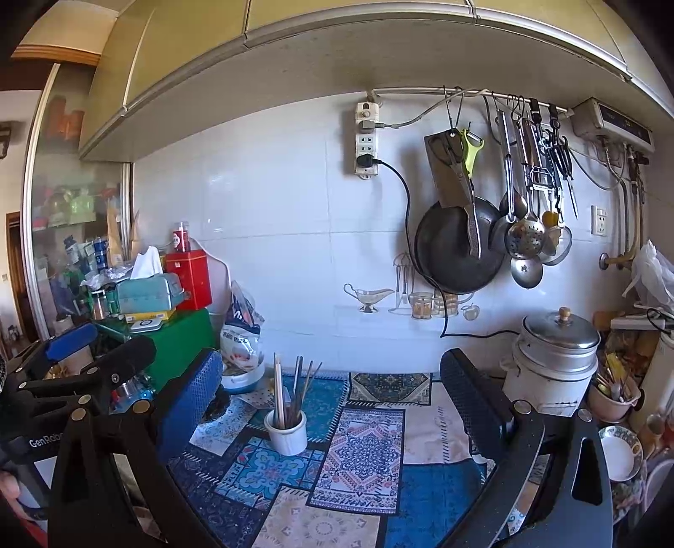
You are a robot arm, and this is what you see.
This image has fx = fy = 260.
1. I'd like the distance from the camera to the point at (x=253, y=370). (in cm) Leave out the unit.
70.0
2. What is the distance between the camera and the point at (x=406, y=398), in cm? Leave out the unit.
68.2
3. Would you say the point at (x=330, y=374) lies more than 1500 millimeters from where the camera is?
Nope
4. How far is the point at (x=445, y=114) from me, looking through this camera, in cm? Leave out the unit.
51.8
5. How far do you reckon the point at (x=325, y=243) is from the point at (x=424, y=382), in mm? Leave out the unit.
493
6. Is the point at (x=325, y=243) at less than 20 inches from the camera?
Nope
